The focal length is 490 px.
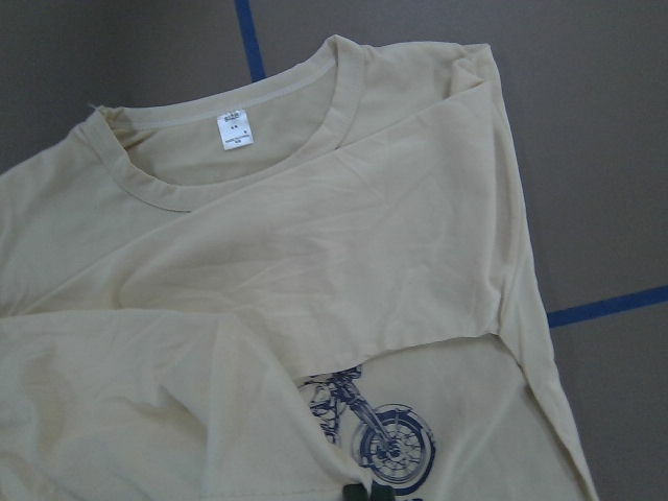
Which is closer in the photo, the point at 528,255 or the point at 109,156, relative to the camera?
the point at 528,255

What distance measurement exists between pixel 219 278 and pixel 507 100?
0.747 ft

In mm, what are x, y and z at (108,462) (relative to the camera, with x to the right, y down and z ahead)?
(-122, 113, 262)

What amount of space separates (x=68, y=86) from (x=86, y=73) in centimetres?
1.6

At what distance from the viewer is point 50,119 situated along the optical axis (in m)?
0.344

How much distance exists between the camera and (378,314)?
1.030 ft

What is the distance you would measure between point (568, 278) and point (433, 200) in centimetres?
10.0

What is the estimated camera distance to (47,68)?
348 millimetres

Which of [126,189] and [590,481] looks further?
[126,189]

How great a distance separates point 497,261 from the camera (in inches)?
12.15

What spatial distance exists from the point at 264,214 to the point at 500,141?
16.4cm

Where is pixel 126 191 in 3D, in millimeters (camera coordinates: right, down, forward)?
(-143, -43, 335)

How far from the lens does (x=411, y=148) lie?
0.324 meters

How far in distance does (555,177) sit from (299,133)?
0.571 feet

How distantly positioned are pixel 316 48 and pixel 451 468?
0.957 ft

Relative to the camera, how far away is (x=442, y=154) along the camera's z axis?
32.0 cm

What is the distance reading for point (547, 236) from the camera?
318 millimetres

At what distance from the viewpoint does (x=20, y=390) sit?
277 mm

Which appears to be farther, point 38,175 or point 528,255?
point 38,175

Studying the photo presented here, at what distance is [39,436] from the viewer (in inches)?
10.66

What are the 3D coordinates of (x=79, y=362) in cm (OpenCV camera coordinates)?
(-14.8, 6.4, 28.2)
